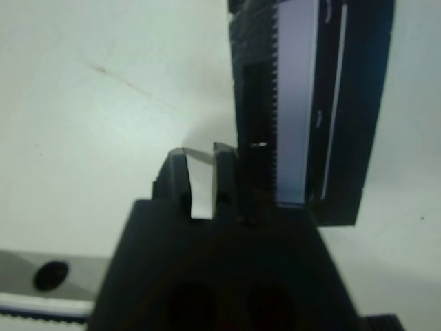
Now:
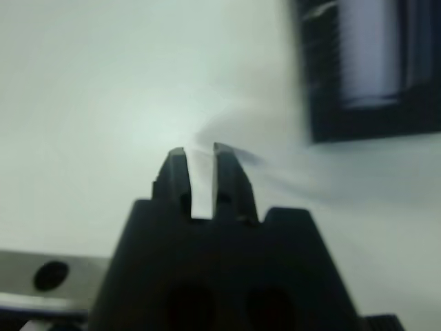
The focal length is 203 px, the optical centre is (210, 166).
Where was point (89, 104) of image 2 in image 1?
[64, 176]
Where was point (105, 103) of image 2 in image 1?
[80, 175]
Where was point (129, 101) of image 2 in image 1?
[105, 174]
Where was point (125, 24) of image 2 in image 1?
[98, 116]
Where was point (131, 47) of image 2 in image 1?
[105, 133]
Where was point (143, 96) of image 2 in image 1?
[119, 172]
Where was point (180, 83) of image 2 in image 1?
[153, 163]
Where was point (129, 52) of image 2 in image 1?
[103, 138]
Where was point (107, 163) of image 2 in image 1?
[85, 223]
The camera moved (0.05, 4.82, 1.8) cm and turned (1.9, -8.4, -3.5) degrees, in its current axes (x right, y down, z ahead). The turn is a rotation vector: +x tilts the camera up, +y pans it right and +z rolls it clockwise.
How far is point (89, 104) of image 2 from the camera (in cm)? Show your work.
Match in image 1: (64, 176)
Lens distortion: small
With the camera's turn undone = (64, 176) rotated by (-1.9, 8.4, 3.5) degrees = (104, 174)
Parallax in y = 174 − 104 = 70 px
Pixels from centre = 174 − 166 = 8 px
Depth = (focal length × move down − pixels from centre × move ahead) / parallax = (203 × 4.82 − 8 × 1.8) / 70 = (978.46 − 14.4) / 70 = 964.06 / 70 = 13.8 cm
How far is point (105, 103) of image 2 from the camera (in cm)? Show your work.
Match in image 1: (80, 175)
Lens distortion: small
With the camera's turn undone = (80, 175) rotated by (-1.9, 8.4, 3.5) degrees = (118, 174)
Parallax in y = 174 − 103 = 71 px
Pixels from centre = 174 − 166 = 8 px
Depth = (focal length × move down − pixels from centre × move ahead) / parallax = (203 × 4.82 − 8 × 1.8) / 71 = (978.46 − 14.4) / 71 = 964.06 / 71 = 13.6 cm
